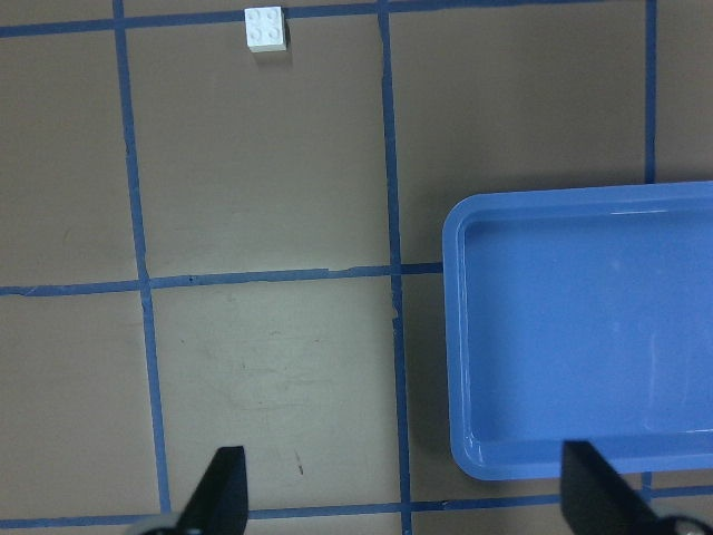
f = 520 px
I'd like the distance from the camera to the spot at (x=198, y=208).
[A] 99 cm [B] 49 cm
[B] 49 cm
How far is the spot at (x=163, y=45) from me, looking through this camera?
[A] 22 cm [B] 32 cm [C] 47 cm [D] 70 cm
[C] 47 cm
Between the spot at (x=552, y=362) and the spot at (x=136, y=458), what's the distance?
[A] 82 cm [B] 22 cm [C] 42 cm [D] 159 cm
[C] 42 cm
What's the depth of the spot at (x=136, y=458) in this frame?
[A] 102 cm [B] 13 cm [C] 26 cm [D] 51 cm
[D] 51 cm
